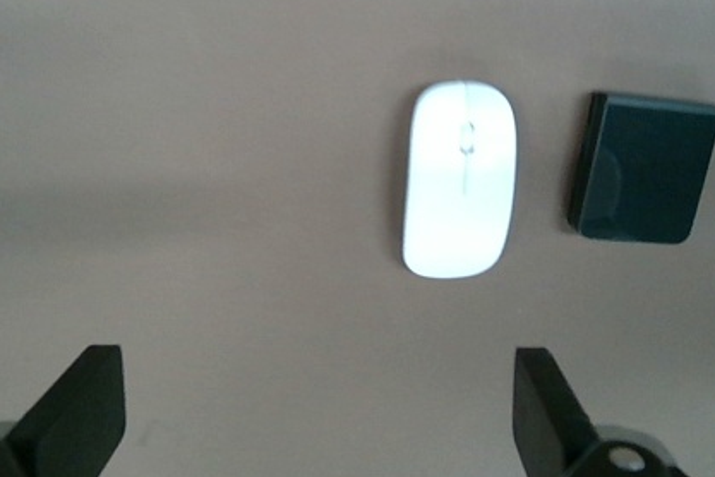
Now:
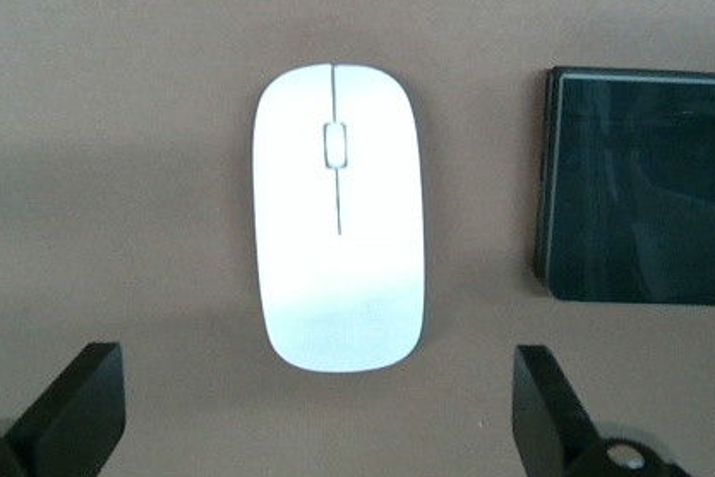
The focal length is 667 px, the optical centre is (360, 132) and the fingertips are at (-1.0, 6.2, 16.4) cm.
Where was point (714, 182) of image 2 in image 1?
[684, 174]
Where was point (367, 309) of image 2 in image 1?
[472, 241]
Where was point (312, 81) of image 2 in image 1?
[455, 96]
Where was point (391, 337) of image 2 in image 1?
[483, 258]
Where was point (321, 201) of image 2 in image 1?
[455, 174]
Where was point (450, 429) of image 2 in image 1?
[501, 314]
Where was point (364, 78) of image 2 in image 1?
[486, 94]
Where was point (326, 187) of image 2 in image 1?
[459, 166]
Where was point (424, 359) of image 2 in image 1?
[491, 270]
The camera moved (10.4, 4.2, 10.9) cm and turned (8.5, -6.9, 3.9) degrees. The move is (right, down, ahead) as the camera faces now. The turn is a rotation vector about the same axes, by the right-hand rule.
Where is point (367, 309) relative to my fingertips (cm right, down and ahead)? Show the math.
Match in image 1: (472, 241)
Lens distortion: small
Corrected for the turn = (472, 241) rotated by (-8.5, 6.9, -3.9) degrees = (574, 339)
Disparity in x = 574 − 367 = 207 px
Pixels from centre = 574 − 360 = 214 px
Depth = (focal length × move right − pixels from centre × move ahead) / disparity = (667 × 10.4 − 214 × 10.9) / 207 = (6936.8 − 2332.6) / 207 = 4604.2 / 207 = 22.2 cm
Right of the camera = (x − centre x) × depth / focal length = (367 − 360) × 22.2 / 667 = 0.2 cm
Down from the camera = (y − centre y) × depth / focal length = (309 − 132) × 22.2 / 667 = 5.9 cm
From the fingertips = (right, down, depth) − fingertips = (0.2, 5.9, 22.2) − (-1.0, 6.2, 16.4) = (1.2, -0.3, 5.8) cm
Would the fingertips close on that exact spot? no
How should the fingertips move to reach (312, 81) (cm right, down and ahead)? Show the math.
Match in image 1: (455, 96)
Lens distortion: small
Corrected for the turn = (455, 96) rotated by (-8.5, 6.9, -3.9) degrees = (540, 186)
Disparity in x = 540 − 312 = 228 px
Pixels from centre = 540 − 360 = 180 px
Depth = (focal length × move right − pixels from centre × move ahead) / disparity = (667 × 10.4 − 180 × 10.9) / 228 = (6936.8 − 1962) / 228 = 4974.8 / 228 = 21.8 cm
Right of the camera = (x − centre x) × depth / focal length = (312 − 360) × 21.8 / 667 = -1.6 cm
Down from the camera = (y − centre y) × depth / focal length = (81 − 132) × 21.8 / 667 = -1.7 cm
From the fingertips = (right, down, depth) − fingertips = (-1.6, -1.7, 21.8) − (-1.0, 6.2, 16.4) = (-0.6, -7.9, 5.4) cm
Would the fingertips close on that exact spot? no
